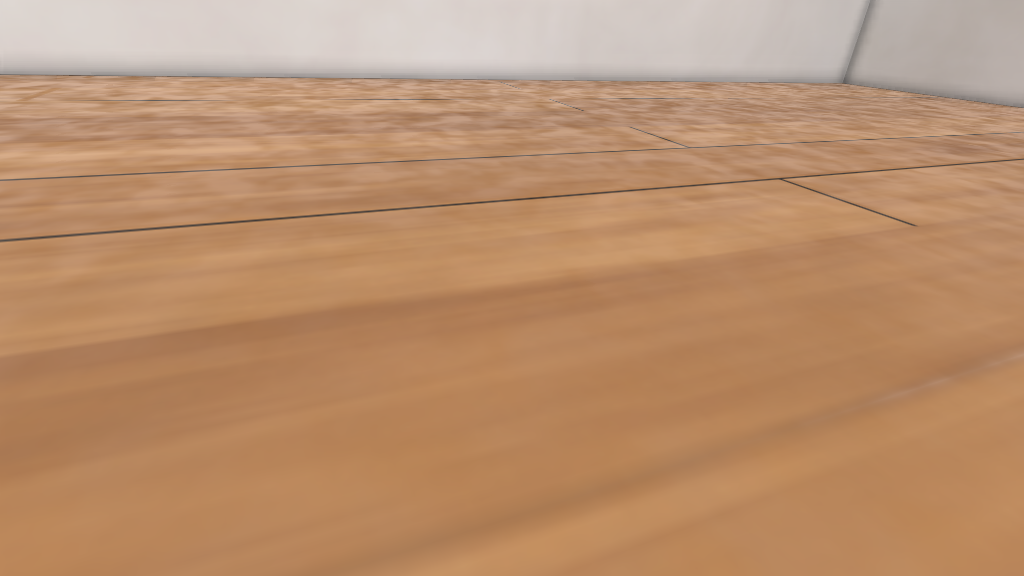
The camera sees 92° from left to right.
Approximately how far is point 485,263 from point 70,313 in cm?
19.2

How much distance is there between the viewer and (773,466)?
0.161m

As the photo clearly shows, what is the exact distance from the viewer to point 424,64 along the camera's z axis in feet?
3.509

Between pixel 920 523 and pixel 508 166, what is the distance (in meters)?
0.397

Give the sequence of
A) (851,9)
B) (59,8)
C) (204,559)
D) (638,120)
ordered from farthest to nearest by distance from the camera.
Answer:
(851,9), (59,8), (638,120), (204,559)

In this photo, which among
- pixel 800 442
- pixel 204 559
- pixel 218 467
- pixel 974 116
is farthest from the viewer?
pixel 974 116

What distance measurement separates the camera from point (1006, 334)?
0.242 m

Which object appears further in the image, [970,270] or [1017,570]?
[970,270]

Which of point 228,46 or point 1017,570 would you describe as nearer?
point 1017,570

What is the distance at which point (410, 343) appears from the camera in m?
0.211

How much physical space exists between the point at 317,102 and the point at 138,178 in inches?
15.98

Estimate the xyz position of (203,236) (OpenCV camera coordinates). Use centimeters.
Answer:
(-18.5, -3.1, 29.8)

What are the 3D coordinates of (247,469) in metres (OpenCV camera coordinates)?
(-0.080, 0.055, 0.150)

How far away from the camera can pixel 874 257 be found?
32.0 cm

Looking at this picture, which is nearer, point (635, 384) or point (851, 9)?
point (635, 384)

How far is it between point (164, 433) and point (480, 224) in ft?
0.715

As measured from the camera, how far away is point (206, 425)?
0.165 m

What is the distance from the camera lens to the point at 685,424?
17.6cm

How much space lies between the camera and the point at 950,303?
26.8 cm

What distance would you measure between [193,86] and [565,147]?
2.201 feet

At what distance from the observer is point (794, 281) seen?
0.283 m

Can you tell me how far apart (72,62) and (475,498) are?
1129 millimetres

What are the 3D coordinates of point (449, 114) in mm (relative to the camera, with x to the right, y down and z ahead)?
(-89, -247, 710)
